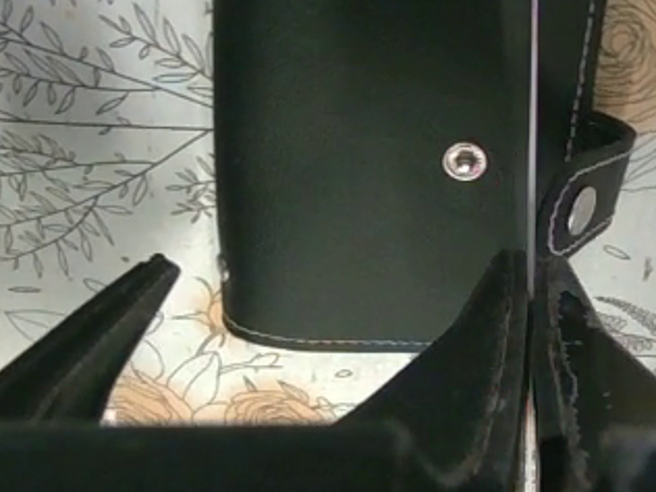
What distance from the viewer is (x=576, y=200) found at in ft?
0.535

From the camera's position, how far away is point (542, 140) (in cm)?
16.4

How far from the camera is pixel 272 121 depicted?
0.190 m

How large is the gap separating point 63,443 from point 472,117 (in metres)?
0.152

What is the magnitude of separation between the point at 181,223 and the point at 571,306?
0.134 metres

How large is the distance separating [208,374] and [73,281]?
0.135ft

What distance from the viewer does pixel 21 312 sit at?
0.828 feet

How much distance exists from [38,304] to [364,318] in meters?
0.089

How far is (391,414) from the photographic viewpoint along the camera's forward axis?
0.083 metres

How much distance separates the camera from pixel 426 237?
19.7cm

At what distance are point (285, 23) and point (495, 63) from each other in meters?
0.041

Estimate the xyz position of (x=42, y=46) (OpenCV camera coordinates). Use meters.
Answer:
(-0.060, -0.044, 0.209)

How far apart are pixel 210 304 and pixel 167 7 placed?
0.253 ft

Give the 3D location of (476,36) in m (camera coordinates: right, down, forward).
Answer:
(0.029, -0.041, 0.171)

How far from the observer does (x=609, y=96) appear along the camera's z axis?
0.187 m

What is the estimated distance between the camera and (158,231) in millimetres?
231

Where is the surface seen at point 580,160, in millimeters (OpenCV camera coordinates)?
(48, -16, 165)

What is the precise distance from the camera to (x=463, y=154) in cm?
18.6
